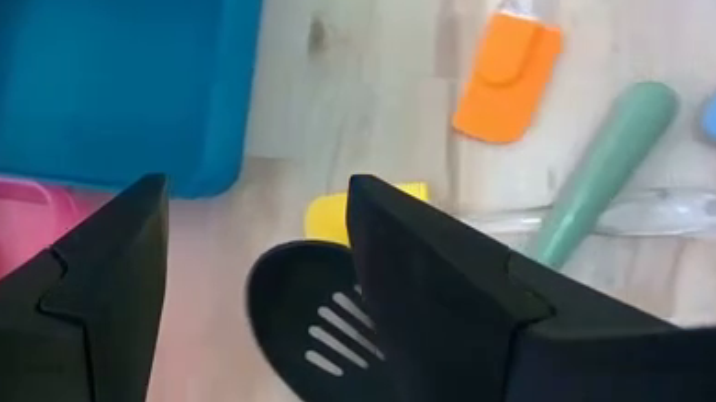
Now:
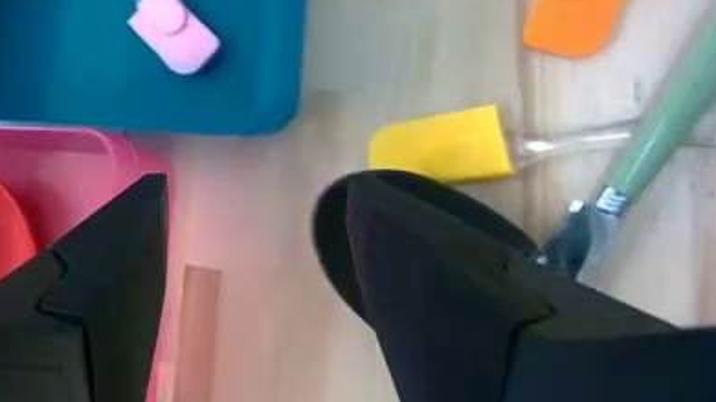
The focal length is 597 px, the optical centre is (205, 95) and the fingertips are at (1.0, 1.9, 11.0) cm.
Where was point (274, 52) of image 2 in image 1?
[220, 119]
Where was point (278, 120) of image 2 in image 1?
[220, 183]
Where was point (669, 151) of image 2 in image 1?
[581, 233]
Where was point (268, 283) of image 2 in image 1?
[199, 350]
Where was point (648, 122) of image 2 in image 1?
[561, 208]
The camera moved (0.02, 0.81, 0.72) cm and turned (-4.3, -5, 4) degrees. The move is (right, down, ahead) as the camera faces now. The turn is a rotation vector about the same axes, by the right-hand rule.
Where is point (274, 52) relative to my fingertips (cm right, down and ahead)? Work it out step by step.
Match in image 1: (220, 119)
Lens distortion: small
With the camera's turn undone = (220, 119) rotated by (4.3, 5, -4) degrees = (272, 71)
Disparity in y = 71 - 52 = 19 px
Pixels from centre = 71 - 95 = -24 px
Depth = (focal length · move down - pixels from centre · move ahead) / disparity = (597 · 0.81 - (-24) · 0.72) / 19 = (483.57 - (-17.28)) / 19 = 500.85 / 19 = 26.4 cm
Right of the camera = (x - centre x) · depth / focal length = (274 - 205) · 26.4 / 597 = 3.1 cm
Down from the camera = (y - centre y) · depth / focal length = (52 - 95) · 26.4 / 597 = -1.9 cm
Offset = (right, down, depth) - fingertips = (3.1, -1.9, 26.4) - (1.0, 1.9, 11.0) = (2.1, -3.8, 15.4) cm
Between the fingers? no
